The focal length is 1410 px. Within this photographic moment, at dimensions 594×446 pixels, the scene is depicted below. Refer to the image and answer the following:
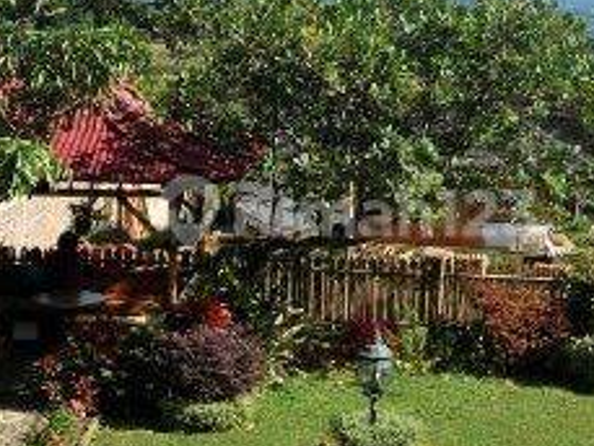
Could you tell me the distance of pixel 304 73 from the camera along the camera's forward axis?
20.1m

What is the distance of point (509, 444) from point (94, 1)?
34.8 feet

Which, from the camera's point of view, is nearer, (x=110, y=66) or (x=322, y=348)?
(x=110, y=66)

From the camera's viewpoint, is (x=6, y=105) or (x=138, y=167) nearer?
(x=6, y=105)

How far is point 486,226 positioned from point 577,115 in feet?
25.8

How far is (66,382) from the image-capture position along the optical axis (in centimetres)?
1901

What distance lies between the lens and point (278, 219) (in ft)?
96.6

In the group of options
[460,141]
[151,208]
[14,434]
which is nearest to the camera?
[14,434]

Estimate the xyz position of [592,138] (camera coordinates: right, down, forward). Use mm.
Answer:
(5274, -1504, 24988)

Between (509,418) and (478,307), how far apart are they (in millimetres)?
3316

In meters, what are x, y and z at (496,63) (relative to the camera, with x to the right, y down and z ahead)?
(2.93, -2.34, 20.58)

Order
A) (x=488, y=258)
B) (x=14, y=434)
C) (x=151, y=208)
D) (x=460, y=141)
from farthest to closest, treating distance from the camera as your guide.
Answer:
(x=151, y=208)
(x=488, y=258)
(x=460, y=141)
(x=14, y=434)

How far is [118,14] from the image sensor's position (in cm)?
2383

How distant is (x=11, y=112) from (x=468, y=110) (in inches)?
266

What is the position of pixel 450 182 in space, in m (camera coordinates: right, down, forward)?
(2.28, -0.60, 20.94)

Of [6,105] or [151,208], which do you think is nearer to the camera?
[6,105]

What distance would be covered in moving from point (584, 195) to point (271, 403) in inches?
229

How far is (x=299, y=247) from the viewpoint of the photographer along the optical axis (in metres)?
22.9

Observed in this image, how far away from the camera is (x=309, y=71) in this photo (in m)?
19.9

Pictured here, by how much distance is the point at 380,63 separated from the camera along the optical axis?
1983cm

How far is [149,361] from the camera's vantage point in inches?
726

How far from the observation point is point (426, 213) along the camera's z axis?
20.0 metres

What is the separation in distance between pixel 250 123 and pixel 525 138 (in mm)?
4176
